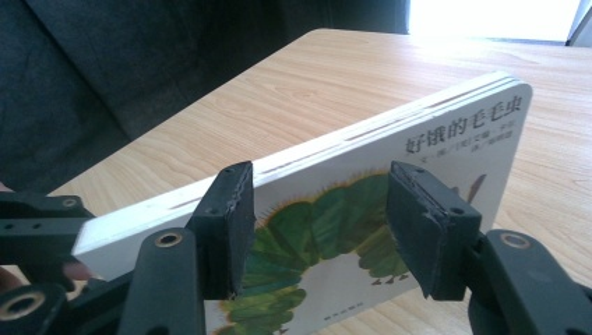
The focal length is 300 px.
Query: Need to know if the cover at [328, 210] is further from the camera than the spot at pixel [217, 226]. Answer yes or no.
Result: Yes.
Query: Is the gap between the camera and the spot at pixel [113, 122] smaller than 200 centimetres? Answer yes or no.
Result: Yes.
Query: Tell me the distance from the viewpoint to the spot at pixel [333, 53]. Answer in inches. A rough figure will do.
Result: 19
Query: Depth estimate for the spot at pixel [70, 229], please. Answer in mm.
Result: 135
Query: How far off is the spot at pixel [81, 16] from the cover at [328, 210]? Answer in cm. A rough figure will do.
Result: 107
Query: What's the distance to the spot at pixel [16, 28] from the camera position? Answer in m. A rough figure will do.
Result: 0.79
